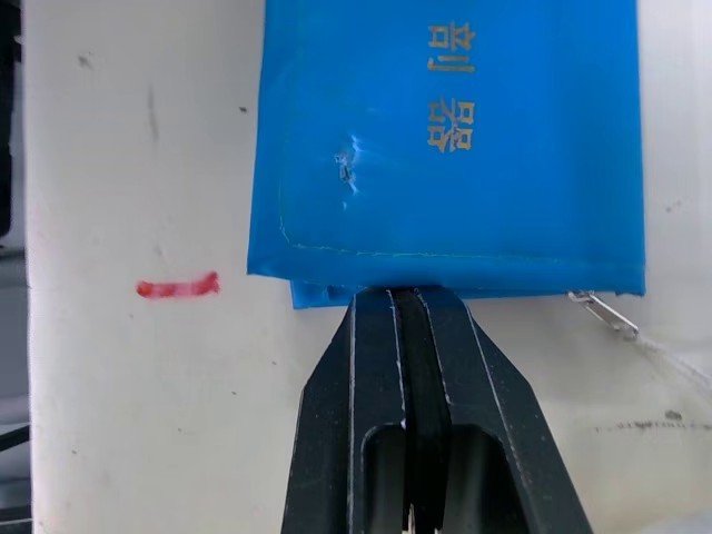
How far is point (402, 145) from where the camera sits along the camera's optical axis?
3.66 inches

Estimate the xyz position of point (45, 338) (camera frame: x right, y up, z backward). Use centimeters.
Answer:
(-7.6, -1.9, -10.7)

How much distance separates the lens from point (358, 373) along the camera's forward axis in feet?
0.207

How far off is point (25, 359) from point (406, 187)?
0.330ft

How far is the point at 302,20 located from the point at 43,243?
0.270 ft

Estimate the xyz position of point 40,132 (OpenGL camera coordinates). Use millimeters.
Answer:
(-79, 33, -109)

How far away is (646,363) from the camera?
109 millimetres

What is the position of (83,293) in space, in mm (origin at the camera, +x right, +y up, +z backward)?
(-67, -8, -108)

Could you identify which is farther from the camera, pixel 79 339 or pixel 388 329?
pixel 79 339

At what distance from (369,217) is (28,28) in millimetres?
101

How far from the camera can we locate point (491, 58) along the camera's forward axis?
94mm

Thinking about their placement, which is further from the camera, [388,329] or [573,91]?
[573,91]

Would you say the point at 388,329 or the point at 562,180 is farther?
the point at 562,180

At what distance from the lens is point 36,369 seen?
4.19 inches

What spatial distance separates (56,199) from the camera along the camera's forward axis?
0.109m

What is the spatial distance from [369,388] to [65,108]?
0.348ft

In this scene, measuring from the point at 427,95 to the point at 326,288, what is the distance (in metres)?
0.047

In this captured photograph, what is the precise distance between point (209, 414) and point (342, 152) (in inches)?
2.78

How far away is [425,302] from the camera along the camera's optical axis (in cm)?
8.2

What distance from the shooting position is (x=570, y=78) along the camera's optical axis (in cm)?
9.4

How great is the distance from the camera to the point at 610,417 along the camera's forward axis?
109 millimetres
